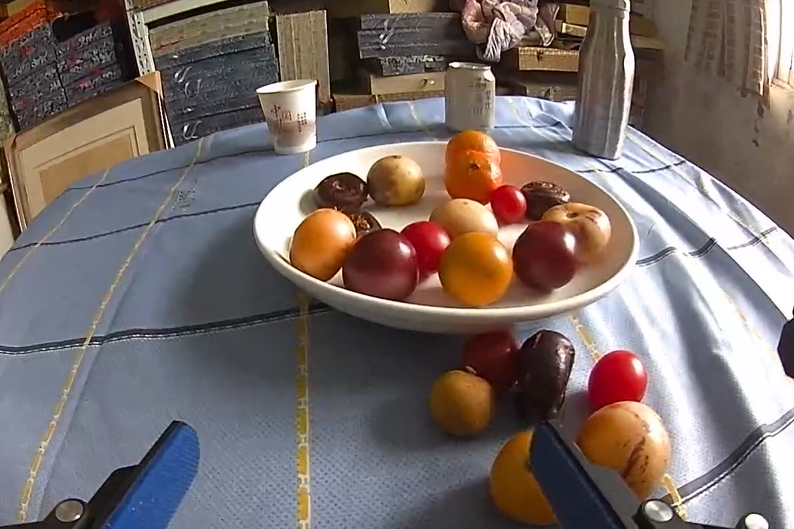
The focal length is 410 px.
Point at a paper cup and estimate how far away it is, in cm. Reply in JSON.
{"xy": [290, 102], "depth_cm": 41.9}
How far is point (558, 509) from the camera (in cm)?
8.8
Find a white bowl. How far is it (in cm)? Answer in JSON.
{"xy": [286, 203], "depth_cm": 29.5}
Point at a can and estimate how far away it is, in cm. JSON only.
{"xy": [470, 81], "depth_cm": 42.9}
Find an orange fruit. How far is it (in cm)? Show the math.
Location: (474, 266)
Edges: (451, 244), (502, 296)
Size in the image = √((502 - 451)² + (296 - 244)²) = 73 px
Real size ≈ 3.7 cm
Depth = focal length · real size / size in the image = 410 · 3.7 / 73 = 20.8 cm
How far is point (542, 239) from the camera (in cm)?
20.1
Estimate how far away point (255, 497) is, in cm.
15.5
